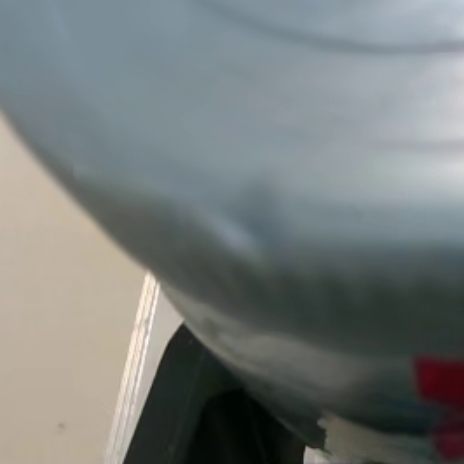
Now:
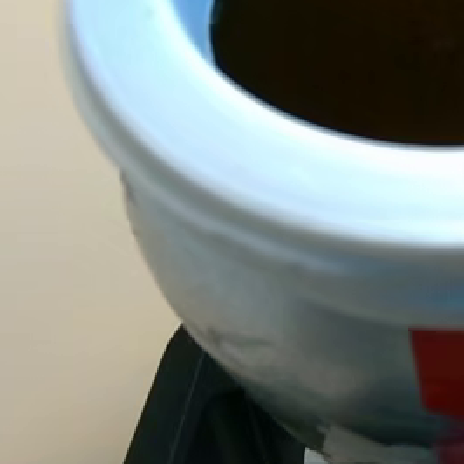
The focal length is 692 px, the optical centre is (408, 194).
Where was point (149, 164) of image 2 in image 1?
moved
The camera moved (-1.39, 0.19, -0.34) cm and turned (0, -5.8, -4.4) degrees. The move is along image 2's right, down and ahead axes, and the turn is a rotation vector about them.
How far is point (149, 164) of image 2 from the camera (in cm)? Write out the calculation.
In image 1: it moved, so can't triangulate
Estimated depth ≈ 5.1 cm
